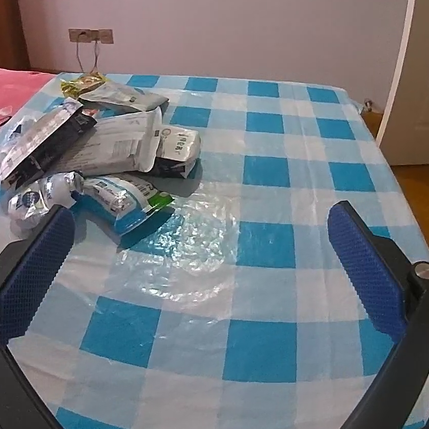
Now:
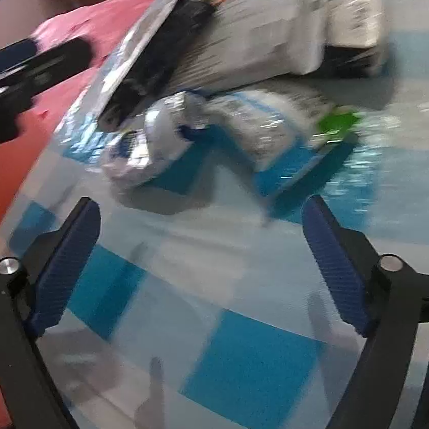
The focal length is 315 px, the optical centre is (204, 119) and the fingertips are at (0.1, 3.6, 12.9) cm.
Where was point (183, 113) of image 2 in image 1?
[73, 184]
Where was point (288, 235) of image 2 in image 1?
[131, 256]
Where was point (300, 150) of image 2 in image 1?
[138, 212]
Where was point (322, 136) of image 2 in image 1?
[150, 206]
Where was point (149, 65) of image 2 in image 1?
[45, 150]
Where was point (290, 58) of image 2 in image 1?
[137, 162]
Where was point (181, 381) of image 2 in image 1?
[80, 341]
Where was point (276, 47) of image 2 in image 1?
[130, 155]
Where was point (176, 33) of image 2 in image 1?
[67, 133]
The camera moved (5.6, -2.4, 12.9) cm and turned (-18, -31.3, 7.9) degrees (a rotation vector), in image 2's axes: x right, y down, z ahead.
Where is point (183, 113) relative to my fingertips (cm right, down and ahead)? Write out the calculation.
In image 1: (73, 184)
Lens distortion: too large to triangulate
Depth ≈ 18.9 cm
Right of the camera = (x - centre x) * depth / focal length = (183 - 204) * 18.9 / 315 = -1.3 cm
Down from the camera = (y - centre y) * depth / focal length = (113 - 119) * 18.9 / 315 = -0.4 cm
Offset = (right, down, depth) - fingertips = (-1.3, -0.4, 18.9) - (0.1, 3.6, 12.9) = (-1.4, -4.0, 6.0) cm
If I closed now, would that point be between the fingertips? no
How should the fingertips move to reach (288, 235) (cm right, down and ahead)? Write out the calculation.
In image 1: (131, 256)
Lens distortion: too large to triangulate
Depth ≈ 14.8 cm
Right of the camera ≈ 4.2 cm
Down from the camera ≈ 5.9 cm
Offset = (right, down, depth) - fingertips = (4.2, 5.9, 14.8) - (0.1, 3.6, 12.9) = (4.1, 2.3, 1.9) cm
If I closed now, would that point be between the fingertips? no
